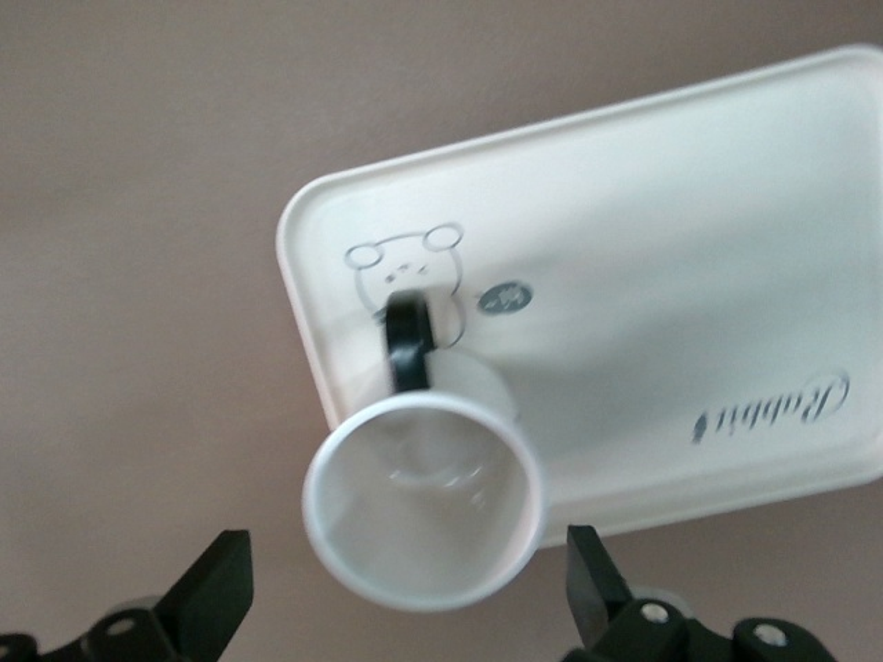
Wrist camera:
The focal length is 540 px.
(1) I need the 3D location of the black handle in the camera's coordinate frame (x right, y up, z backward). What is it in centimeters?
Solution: (-1.4, -0.1, -21.0)
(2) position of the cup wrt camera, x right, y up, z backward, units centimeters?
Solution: (-1.2, -8.4, -29.2)
